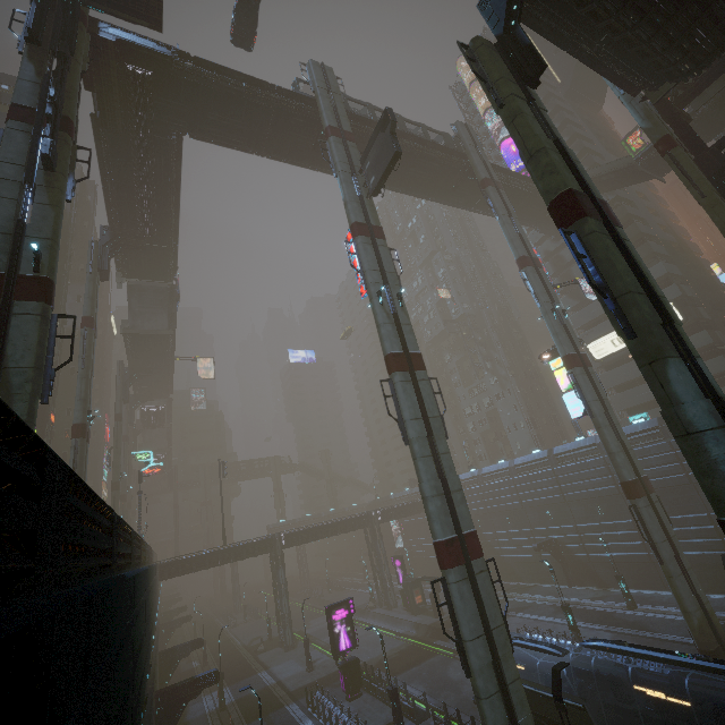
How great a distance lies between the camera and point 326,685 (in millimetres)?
29406

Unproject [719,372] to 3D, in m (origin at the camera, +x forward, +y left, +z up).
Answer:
(37.31, -36.79, -0.99)

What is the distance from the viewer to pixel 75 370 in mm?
50875

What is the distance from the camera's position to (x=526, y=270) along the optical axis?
29.3 meters

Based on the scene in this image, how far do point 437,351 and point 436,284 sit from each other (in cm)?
1454

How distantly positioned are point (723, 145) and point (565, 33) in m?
11.7

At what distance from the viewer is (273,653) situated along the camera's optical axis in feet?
134

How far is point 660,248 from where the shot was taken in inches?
1721

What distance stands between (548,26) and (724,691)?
1306 inches

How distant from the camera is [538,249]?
181 ft

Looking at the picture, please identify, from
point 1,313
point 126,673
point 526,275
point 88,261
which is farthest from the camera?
point 88,261

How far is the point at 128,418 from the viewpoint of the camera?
58531 mm

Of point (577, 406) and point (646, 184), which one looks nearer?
point (577, 406)

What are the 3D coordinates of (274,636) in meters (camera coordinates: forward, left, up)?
(47.41, 11.48, -35.78)

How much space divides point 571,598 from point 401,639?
698 inches

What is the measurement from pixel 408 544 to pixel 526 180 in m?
59.7

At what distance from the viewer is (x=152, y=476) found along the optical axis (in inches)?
3061

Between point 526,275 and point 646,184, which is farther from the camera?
point 646,184

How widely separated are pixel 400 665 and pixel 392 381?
29945 millimetres

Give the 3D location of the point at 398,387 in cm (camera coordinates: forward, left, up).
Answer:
(1822, -179, -128)

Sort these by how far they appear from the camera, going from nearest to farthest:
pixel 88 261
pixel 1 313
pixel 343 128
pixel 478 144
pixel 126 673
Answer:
pixel 126 673
pixel 1 313
pixel 343 128
pixel 88 261
pixel 478 144

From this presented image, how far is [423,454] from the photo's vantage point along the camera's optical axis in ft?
55.9
